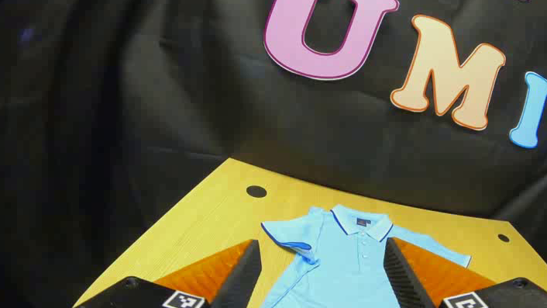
<question>Next: the spot at x=447, y=298 or the table at x=204, y=220, which is closer to the camera? Tell me briefly.</question>
<answer>the spot at x=447, y=298</answer>
<question>How far away from the viewer does the spot at x=195, y=292 sit? Tell me briefly.</question>
<answer>It's about 9.0 centimeters away.</answer>
<question>distance from camera to the spot at x=150, y=147? Tell me briefly.</question>
<answer>About 71.1 centimeters from the camera.</answer>
<question>How far is the spot at x=369, y=273 from me, looking through this camera? Tell me briefly.</question>
<answer>The spot at x=369, y=273 sits about 39.5 centimeters away.</answer>
<question>please estimate depth for the spot at x=146, y=278
Tell me briefly.</question>
<answer>Maybe 32.1 centimeters.</answer>
<question>I need to know which of the spot at x=232, y=35 and the spot at x=255, y=122 is farther from the camera. Tell me briefly.</question>
<answer>The spot at x=255, y=122 is the farther one.</answer>
